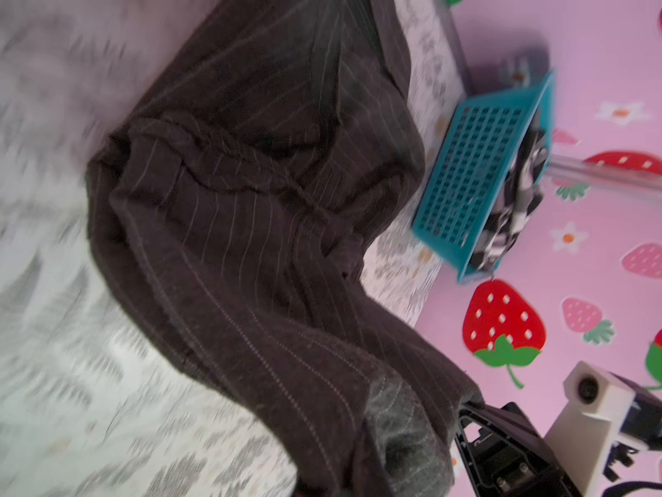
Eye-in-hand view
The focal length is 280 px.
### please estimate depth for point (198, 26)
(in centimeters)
The depth is 15.1 centimeters.

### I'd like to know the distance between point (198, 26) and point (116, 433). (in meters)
~0.251 meters

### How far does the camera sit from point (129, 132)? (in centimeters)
I'd estimate 14.4 centimeters.

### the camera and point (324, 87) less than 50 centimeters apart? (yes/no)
Yes

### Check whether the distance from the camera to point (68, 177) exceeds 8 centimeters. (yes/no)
Yes

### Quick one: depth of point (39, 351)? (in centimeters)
Around 15.3 centimeters.

